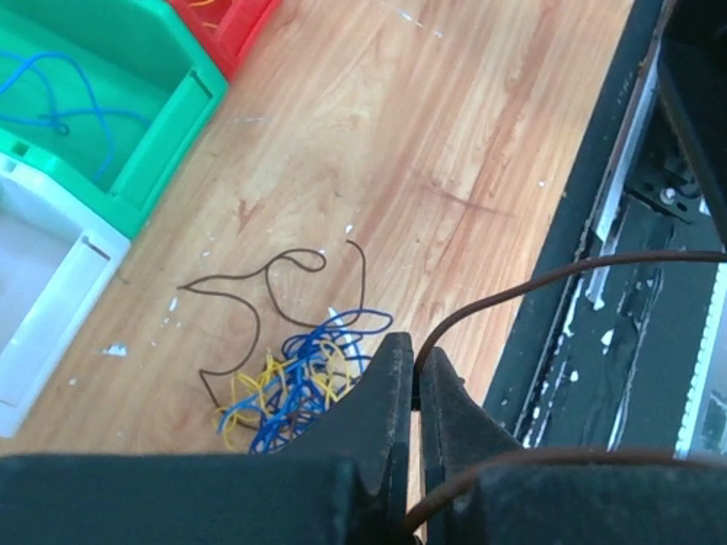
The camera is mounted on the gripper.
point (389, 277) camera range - 0.440 metres
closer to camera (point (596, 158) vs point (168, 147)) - point (168, 147)
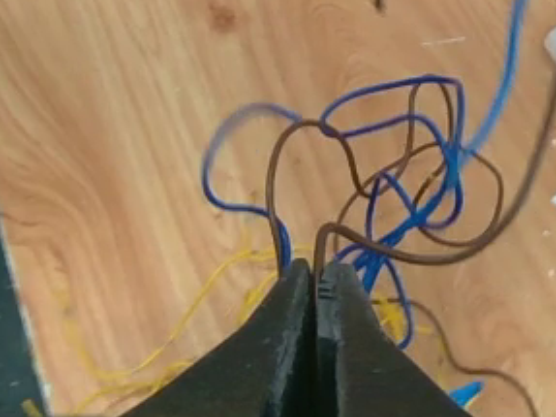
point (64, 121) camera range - 0.355 metres
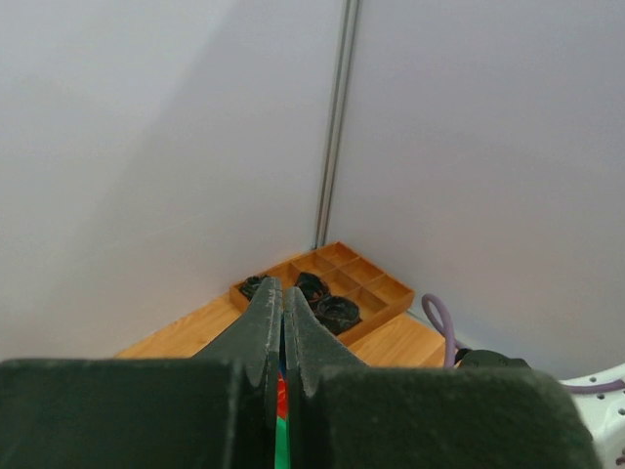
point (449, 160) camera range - 0.892 metres
